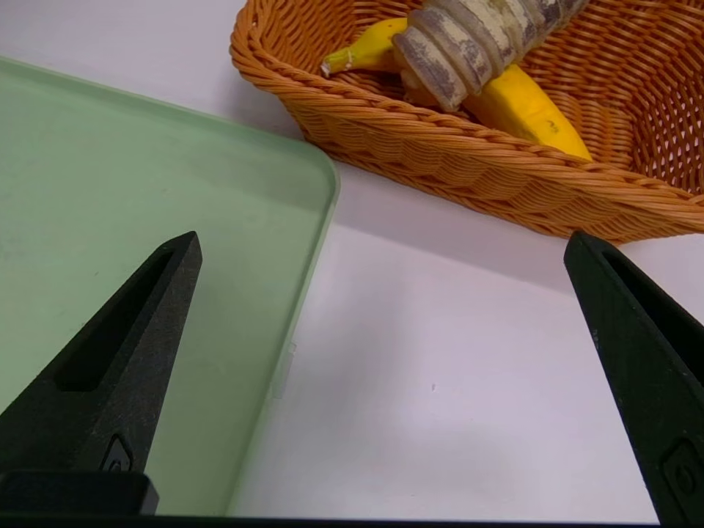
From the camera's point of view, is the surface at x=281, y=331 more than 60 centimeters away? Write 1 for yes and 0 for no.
0

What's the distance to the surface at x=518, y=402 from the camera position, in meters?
0.259 meters.

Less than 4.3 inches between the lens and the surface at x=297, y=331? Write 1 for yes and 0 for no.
0

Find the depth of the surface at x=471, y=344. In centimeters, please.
27.1 centimeters.

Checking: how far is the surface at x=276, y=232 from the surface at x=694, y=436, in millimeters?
238 millimeters.

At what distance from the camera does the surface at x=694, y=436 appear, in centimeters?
7.4 centimeters.

